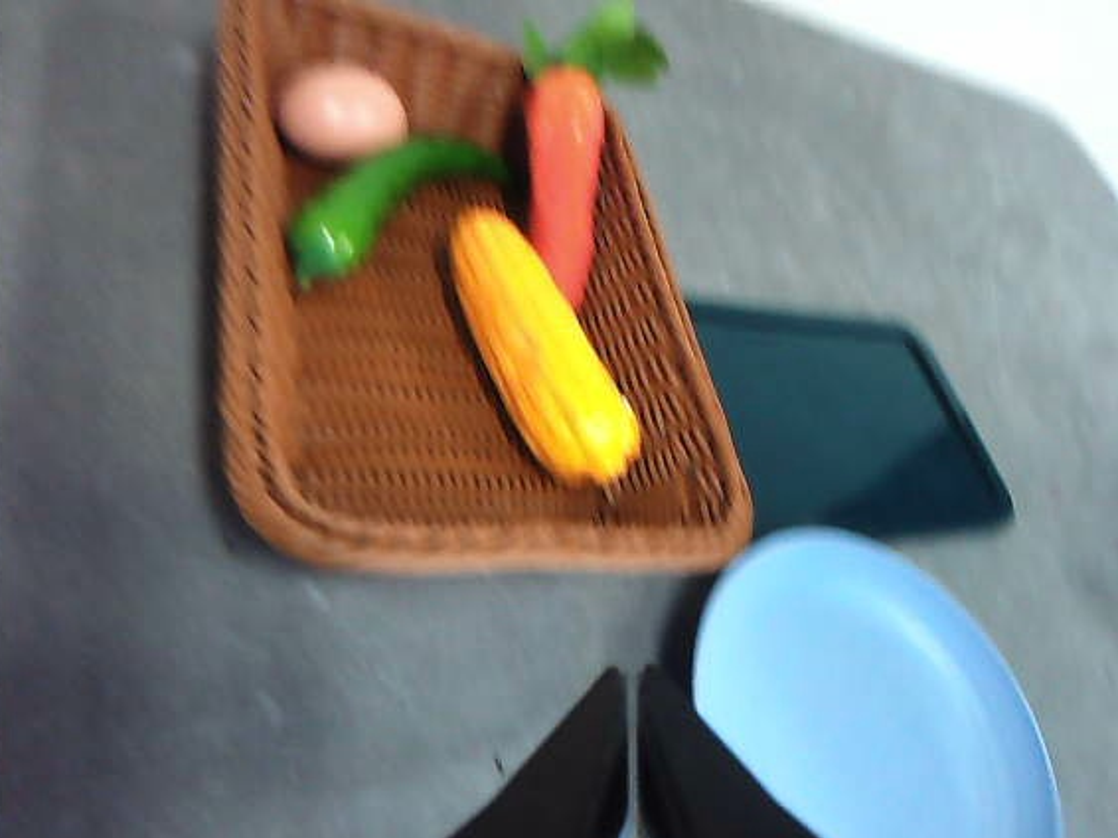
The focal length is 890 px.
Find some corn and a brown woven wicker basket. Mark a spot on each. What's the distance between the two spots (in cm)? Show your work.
Corn: pixel (575, 423), depth ≈ 36.0 cm
Brown woven wicker basket: pixel (374, 455), depth ≈ 35.4 cm
Gap across the image ≈ 8.0 cm
Depth gap = 36.0 - 35.4 = 0.6 cm
Straight-line distance = √(gap across the image² + depth gap²) = √(8.0² + 0.6²) = 8.0 cm
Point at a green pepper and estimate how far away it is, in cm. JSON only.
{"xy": [334, 232], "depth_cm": 36.4}
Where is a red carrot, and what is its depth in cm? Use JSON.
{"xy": [611, 44], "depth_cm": 44.1}
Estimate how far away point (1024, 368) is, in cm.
69.4
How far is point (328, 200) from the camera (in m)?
0.372
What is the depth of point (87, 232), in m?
0.356
